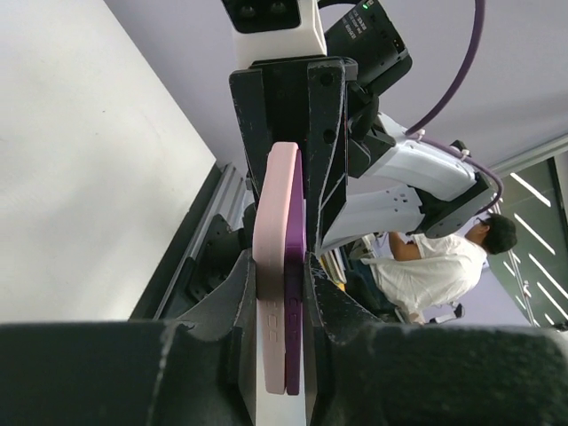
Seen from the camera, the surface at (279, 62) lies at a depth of 0.209 m.
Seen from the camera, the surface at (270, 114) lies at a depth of 0.216 m.
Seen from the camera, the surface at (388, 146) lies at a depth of 0.364 m.
